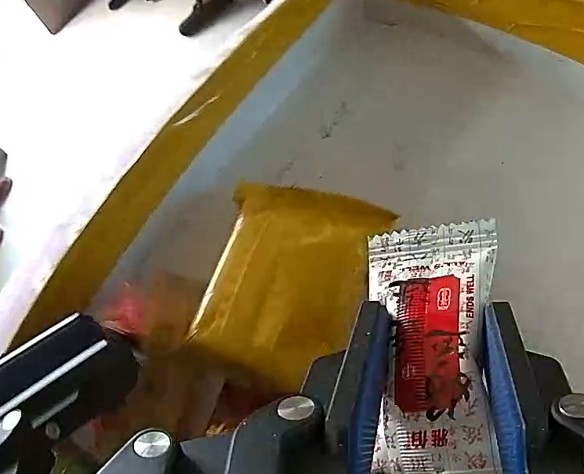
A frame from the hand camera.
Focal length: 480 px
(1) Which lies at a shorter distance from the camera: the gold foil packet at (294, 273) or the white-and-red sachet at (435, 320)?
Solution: The white-and-red sachet.
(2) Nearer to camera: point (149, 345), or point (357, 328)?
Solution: Point (357, 328).
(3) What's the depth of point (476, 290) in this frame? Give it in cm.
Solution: 11.6 centimetres.
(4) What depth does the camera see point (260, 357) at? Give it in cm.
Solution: 14.9 centimetres.
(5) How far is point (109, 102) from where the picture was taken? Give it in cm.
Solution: 186.3 centimetres.
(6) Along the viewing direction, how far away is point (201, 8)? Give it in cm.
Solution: 173.4 centimetres.
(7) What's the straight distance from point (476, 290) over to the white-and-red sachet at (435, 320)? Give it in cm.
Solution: 1.3 centimetres.
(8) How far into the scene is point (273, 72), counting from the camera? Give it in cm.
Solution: 21.7 centimetres.
